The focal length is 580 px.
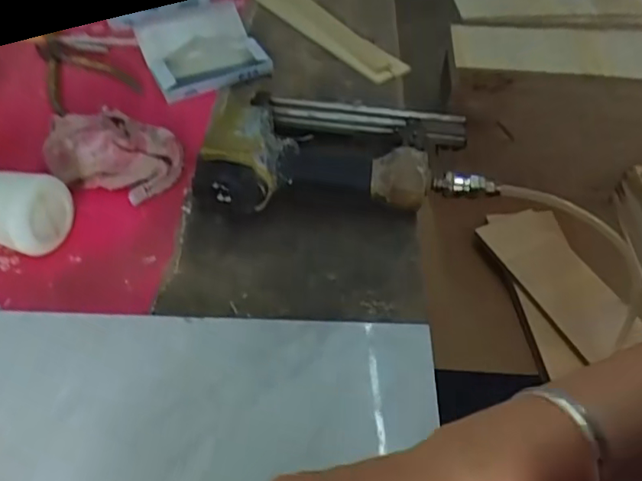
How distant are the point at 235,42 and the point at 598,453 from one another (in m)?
0.586

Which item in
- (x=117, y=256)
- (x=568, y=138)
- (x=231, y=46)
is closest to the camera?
(x=117, y=256)

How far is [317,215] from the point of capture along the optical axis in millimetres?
494

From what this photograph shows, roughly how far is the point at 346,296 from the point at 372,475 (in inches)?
7.92

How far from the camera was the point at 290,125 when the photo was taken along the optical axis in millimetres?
554

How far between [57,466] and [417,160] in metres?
0.339

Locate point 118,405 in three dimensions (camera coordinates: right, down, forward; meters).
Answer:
(-0.134, 0.109, 0.380)

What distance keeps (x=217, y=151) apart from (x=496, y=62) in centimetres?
70.2

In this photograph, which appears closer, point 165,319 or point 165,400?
point 165,400

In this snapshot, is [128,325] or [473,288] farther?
[473,288]

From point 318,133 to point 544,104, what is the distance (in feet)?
1.204

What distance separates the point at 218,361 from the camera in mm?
399

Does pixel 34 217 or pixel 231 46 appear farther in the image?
pixel 231 46

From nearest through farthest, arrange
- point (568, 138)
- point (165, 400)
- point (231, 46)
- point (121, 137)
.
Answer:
1. point (165, 400)
2. point (121, 137)
3. point (231, 46)
4. point (568, 138)

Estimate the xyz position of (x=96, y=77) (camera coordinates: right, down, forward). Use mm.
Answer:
(-252, -183, 648)

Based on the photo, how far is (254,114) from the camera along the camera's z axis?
0.517 m

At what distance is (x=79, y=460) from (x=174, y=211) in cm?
23.2

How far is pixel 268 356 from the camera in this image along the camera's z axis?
0.411 m

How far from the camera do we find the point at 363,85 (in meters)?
0.639

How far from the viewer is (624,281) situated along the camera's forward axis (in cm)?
66.6

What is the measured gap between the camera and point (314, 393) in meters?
0.397

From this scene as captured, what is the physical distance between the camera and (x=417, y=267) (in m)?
0.469

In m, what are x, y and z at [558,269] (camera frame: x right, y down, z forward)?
(0.310, 0.038, 0.755)
